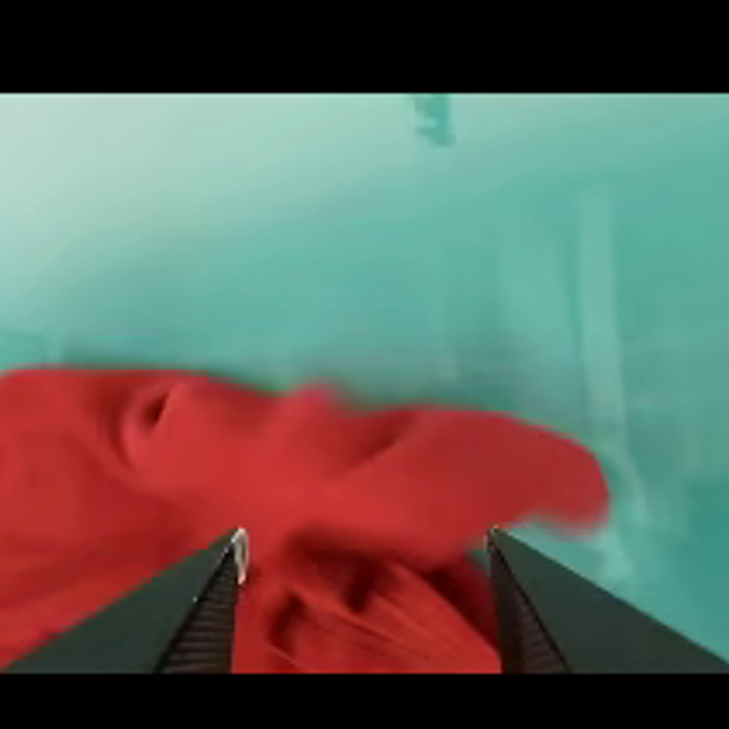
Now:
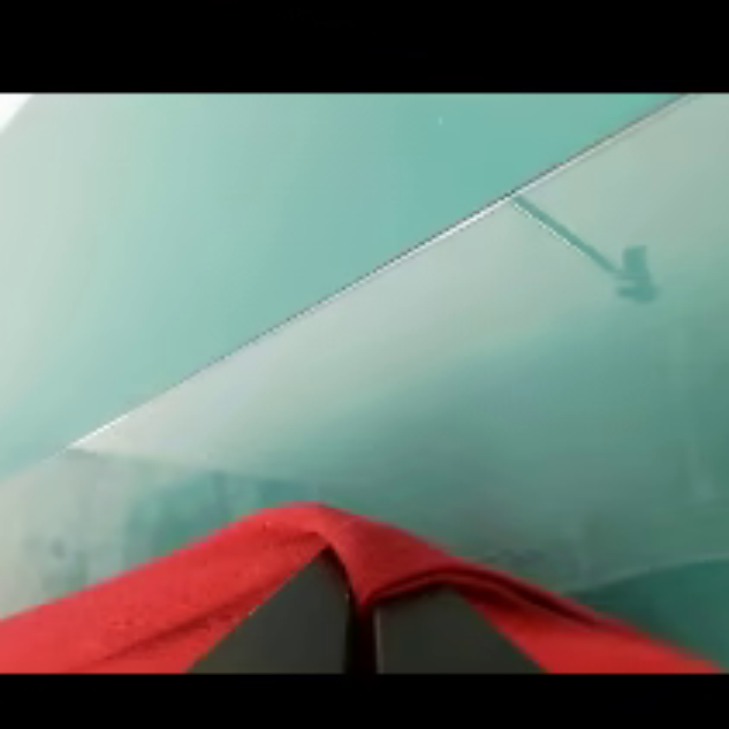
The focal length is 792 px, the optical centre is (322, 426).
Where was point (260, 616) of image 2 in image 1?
on the gripper
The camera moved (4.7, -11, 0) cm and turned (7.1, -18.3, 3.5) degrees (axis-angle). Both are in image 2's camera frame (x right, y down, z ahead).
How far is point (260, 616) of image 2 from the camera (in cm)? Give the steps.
In image 1: it moves with the camera, so can't triangulate
Depth by eye ≈ 14.7 cm
